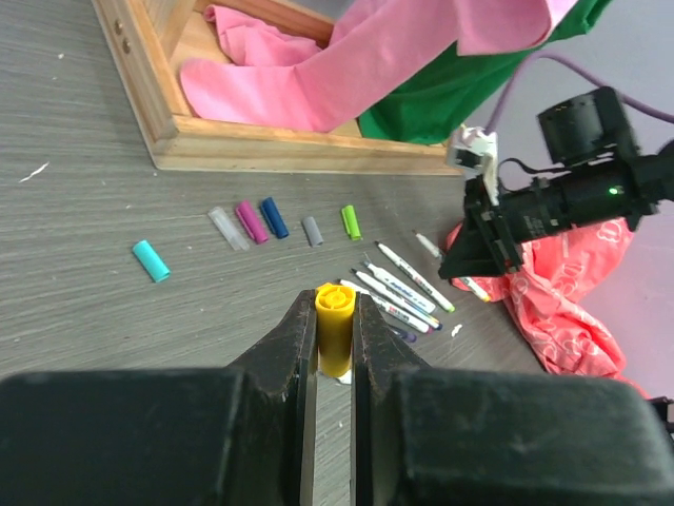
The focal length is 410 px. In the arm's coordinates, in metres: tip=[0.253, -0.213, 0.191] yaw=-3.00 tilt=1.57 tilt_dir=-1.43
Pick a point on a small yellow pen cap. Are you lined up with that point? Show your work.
Small yellow pen cap: pixel (335, 299)
Where the gripper would land if lowered vertically: (163, 422)
Offset right in the picture ≈ -0.012 m, ignoring height (the point only appears right of the landing spot because of the viewpoint)
Offset up in the picture ≈ -0.014 m, ignoring height (the point only appears above the landing spot because of the viewpoint)
Picture right, in the arm's axes = (cos(yaw), sin(yaw)) = (cos(-3.00), sin(-3.00)) = (-0.990, -0.141)
Picture up, in the arm's axes = (-sin(yaw), cos(yaw)) = (0.141, -0.990)
Move = offset right × picture right + offset up × picture up = -0.012 × (-0.990, -0.141) + (-0.014) × (0.141, -0.990) = (0.010, 0.016) m
Goal = tip + move = (0.253, -0.213) + (0.010, 0.016) = (0.263, -0.197) m
Distance to move = √(0.010² + 0.016²) = 0.019 m
Lined up (within 0.02 m)? 0.019 < 0.02, so yes
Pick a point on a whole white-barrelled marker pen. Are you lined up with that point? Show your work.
Whole white-barrelled marker pen: pixel (398, 263)
Where the gripper would land if lowered vertically: (163, 422)
Offset right in the picture ≈ 0.218 m
Offset up in the picture ≈ 0.223 m
Picture right, in the arm's axes = (cos(yaw), sin(yaw)) = (cos(-3.00), sin(-3.00)) = (-0.990, -0.141)
Picture up, in the arm's axes = (-sin(yaw), cos(yaw)) = (0.141, -0.990)
Move = offset right × picture right + offset up × picture up = 0.218 × (-0.990, -0.141) + 0.223 × (0.141, -0.990) = (-0.184, -0.252) m
Goal = tip + move = (0.253, -0.213) + (-0.184, -0.252) = (0.069, -0.465) m
Distance to move = √((-0.184)² + (-0.252)²) = 0.312 m
Lined up (within 0.02 m)? 0.312 ≥ 0.02, so no
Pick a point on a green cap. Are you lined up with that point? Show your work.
Green cap: pixel (350, 218)
Where the gripper would land if lowered vertically: (163, 422)
Offset right in the picture ≈ 0.141 m
Offset up in the picture ≈ 0.247 m
Picture right, in the arm's axes = (cos(yaw), sin(yaw)) = (cos(-3.00), sin(-3.00)) = (-0.990, -0.141)
Picture up, in the arm's axes = (-sin(yaw), cos(yaw)) = (0.141, -0.990)
Move = offset right × picture right + offset up × picture up = 0.141 × (-0.990, -0.141) + 0.247 × (0.141, -0.990) = (-0.105, -0.264) m
Goal = tip + move = (0.253, -0.213) + (-0.105, -0.264) = (0.148, -0.477) m
Distance to move = √((-0.105)² + (-0.264)²) = 0.284 m
Lined up (within 0.02 m)? 0.284 ≥ 0.02, so no
